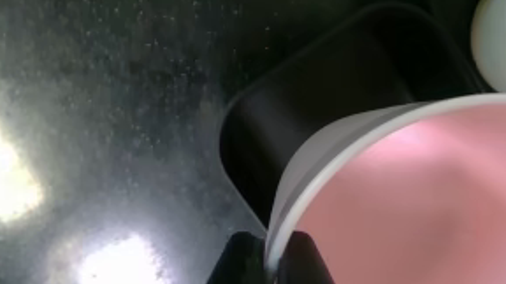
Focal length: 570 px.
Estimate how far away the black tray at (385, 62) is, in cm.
21.8
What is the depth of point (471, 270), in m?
0.146
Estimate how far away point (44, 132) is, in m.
0.220
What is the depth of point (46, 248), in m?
0.224
